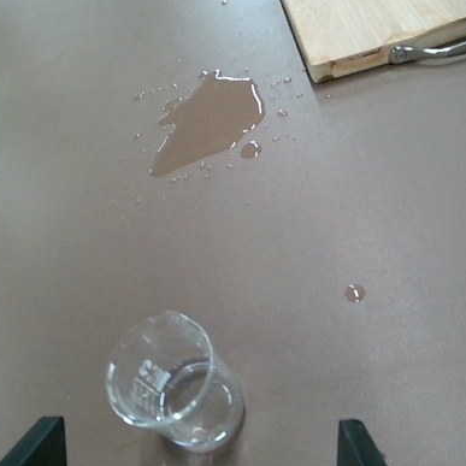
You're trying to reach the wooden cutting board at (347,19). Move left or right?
right
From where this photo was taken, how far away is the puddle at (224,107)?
approx. 389 millimeters
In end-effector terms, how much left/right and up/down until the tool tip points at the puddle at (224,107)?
3 millimeters right / 159 millimeters up
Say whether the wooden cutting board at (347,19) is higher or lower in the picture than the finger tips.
higher
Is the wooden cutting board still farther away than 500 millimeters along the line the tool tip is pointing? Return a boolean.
false
